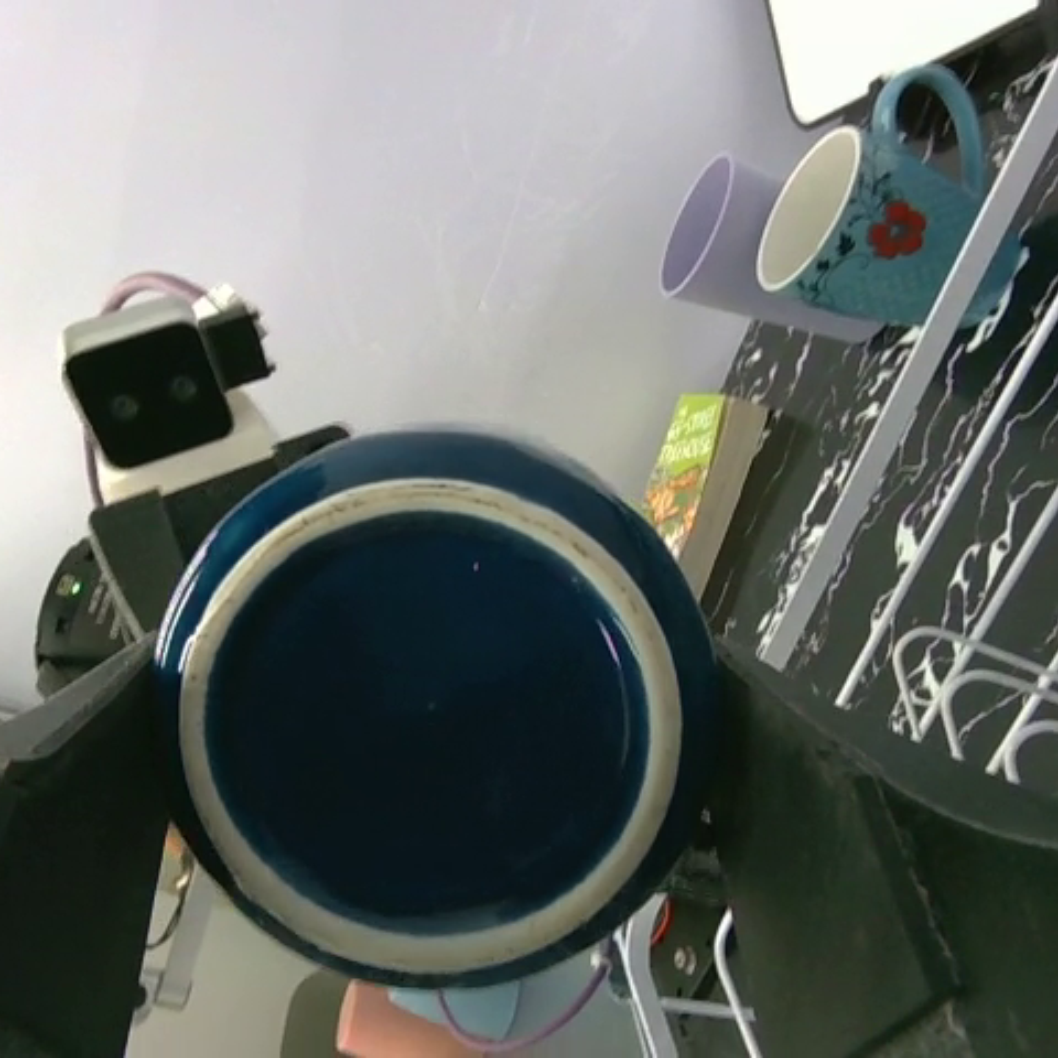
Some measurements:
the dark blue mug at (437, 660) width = 75 mm.
